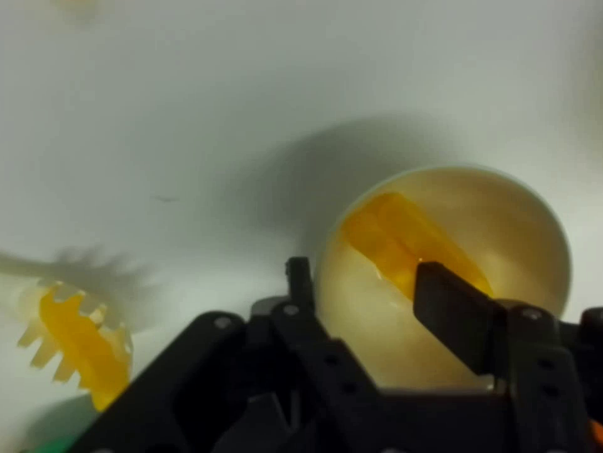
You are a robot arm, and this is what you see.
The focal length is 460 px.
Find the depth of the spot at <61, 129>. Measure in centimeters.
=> 16.8
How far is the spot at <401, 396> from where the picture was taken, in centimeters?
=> 9.7
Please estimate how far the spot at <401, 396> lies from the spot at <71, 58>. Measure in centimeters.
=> 15.4
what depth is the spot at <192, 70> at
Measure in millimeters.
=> 163
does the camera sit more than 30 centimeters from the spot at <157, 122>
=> no
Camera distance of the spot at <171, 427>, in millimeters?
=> 85
